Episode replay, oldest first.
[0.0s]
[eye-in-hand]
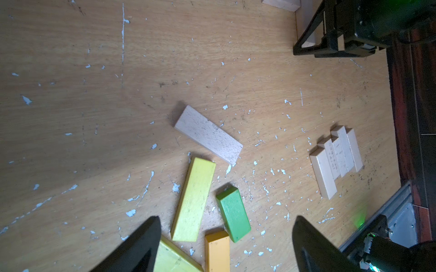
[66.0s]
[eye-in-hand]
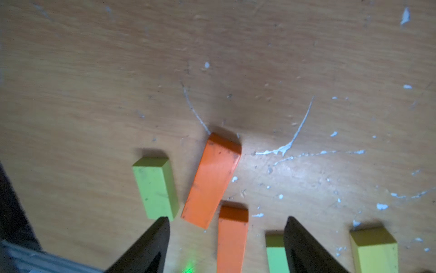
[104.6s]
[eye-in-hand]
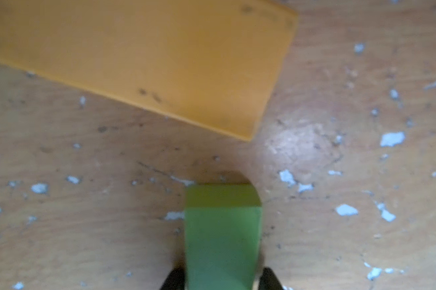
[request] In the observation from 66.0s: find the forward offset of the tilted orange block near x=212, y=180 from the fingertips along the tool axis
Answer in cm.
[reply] about 3.8 centimetres
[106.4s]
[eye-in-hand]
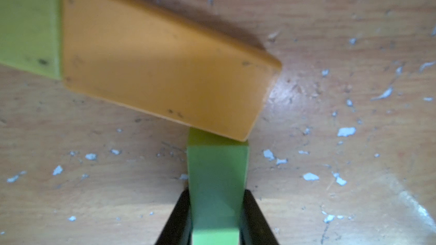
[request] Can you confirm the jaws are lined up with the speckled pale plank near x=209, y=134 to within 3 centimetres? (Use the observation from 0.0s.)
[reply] yes
